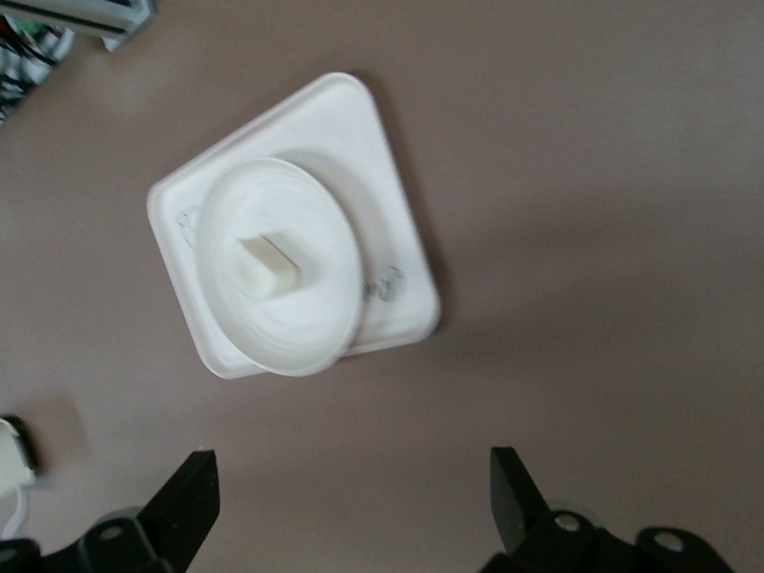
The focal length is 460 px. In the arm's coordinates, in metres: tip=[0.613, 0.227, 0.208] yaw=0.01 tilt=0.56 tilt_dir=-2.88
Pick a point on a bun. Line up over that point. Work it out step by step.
Bun: at (266, 264)
Spot straight below the gripper: (516, 307)
Error right in the image ≈ -0.206 m
Error up in the image ≈ 0.021 m
Image right, in the arm's axes = (cos(yaw), sin(yaw)) = (cos(0.01), sin(0.01)) = (1.000, 0.010)
Image up, in the arm's axes = (-sin(yaw), cos(yaw)) = (-0.010, 1.000)
Move = error right × image right + error up × image up = -0.206 × (1.000, 0.010) + 0.021 × (-0.010, 1.000) = (-0.206, 0.019) m
New position = tip + move = (0.613, 0.227) + (-0.206, 0.019) = (0.407, 0.246) m
Length of the move = √((-0.206)² + 0.019²) = 0.207 m
Lined up already (within 0.02 m)? 0.207 ≥ 0.02, so no
